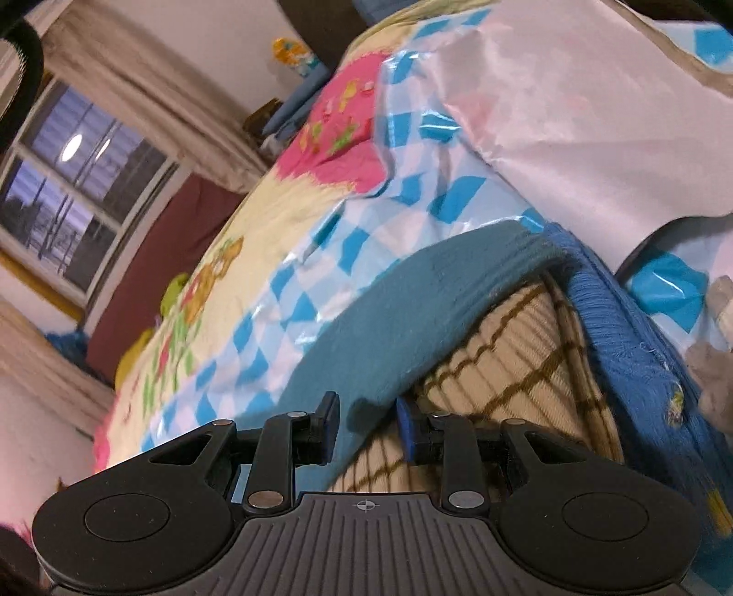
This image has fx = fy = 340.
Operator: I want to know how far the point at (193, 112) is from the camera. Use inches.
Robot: Maybe 58.5 inches.
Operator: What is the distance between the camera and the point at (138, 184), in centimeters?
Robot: Looks like 177.7 centimeters.
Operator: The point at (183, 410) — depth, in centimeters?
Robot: It's about 49.2 centimeters away.
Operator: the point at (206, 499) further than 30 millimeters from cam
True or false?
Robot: true
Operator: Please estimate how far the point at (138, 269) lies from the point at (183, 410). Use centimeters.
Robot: About 177.1 centimeters apart.
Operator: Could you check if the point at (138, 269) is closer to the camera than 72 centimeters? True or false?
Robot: false
